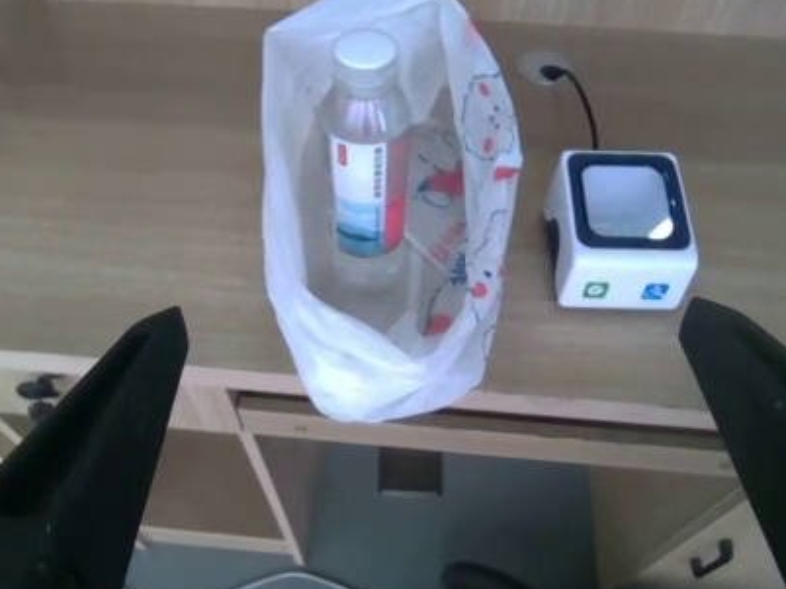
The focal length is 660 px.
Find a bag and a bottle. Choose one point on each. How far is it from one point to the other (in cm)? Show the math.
Bag: pixel (386, 372), depth ≈ 39.7 cm
Bottle: pixel (364, 108), depth ≈ 37.2 cm
Offset across the image ≈ 15.2 cm
Depth offset = 39.7 - 37.2 = 2.5 cm
Total distance = √(offset across the image² + depth offset²) = √(15.2² + 2.5²) = 15.4 cm
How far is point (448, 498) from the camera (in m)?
1.141
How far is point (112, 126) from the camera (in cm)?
62.0
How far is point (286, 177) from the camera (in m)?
0.429
